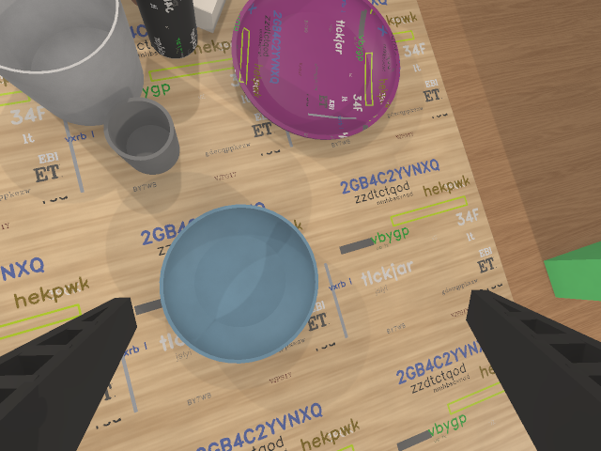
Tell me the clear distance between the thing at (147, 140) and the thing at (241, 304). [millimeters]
66
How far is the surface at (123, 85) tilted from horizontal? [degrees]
87
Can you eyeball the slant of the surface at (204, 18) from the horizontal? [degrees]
90
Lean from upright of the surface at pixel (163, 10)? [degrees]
0
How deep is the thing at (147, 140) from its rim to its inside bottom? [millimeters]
53
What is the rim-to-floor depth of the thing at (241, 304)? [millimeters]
34
